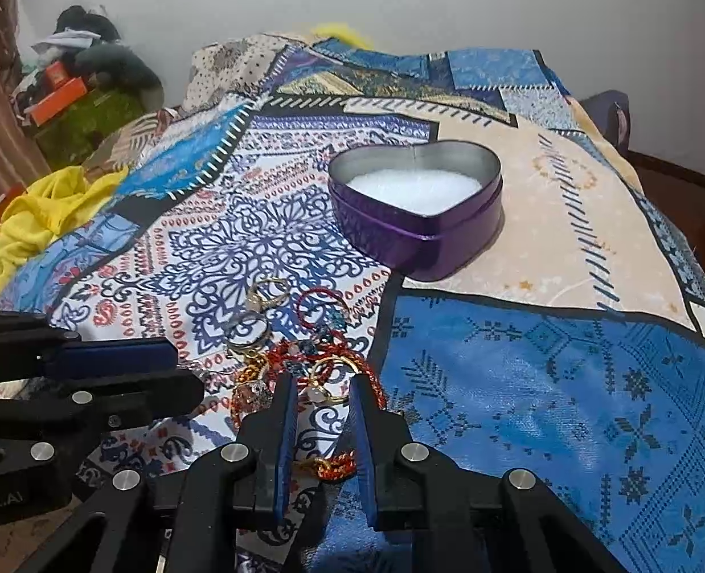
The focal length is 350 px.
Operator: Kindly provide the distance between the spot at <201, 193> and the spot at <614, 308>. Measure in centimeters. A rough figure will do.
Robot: 27 centimeters
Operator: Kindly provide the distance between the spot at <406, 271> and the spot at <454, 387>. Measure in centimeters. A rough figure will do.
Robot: 6 centimeters
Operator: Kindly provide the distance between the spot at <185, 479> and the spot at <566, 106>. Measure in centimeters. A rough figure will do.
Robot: 67 centimeters
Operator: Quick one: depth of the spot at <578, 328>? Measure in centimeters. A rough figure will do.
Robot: 12 centimeters
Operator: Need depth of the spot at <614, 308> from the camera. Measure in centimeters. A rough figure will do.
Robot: 13 centimeters
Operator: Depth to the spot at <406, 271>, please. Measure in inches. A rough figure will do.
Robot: 6 inches
